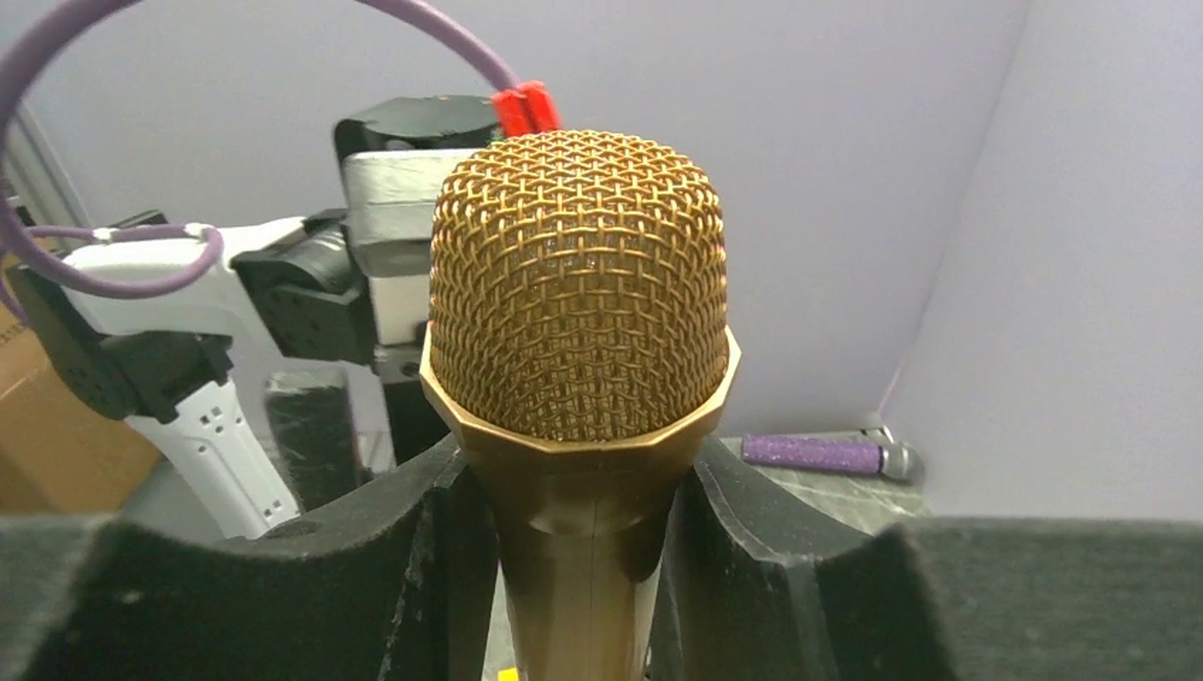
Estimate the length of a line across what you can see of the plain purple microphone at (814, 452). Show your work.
Actual size ~ 24.0 cm
Edge pixels: (742, 444), (919, 464)
Apparent size = sqrt((919 - 742)**2 + (464 - 444)**2) = 178 px
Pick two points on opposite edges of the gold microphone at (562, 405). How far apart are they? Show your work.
Actual size ~ 4.5 cm
Edge pixels: (426, 393), (716, 420)
Apparent size = sqrt((716 - 426)**2 + (420 - 393)**2) = 291 px
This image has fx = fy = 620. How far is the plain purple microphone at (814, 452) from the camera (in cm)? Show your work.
Distance from the camera = focal length * actual size / apparent size = 620 * 24.0 / 178 = 83.6 cm
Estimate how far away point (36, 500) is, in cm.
68.6
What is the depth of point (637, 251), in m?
0.081
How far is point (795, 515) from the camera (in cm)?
7.9
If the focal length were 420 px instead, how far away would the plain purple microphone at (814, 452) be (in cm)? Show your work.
Distance from the camera = focal length * actual size / apparent size = 420 * 24.0 / 178 = 56.6 cm
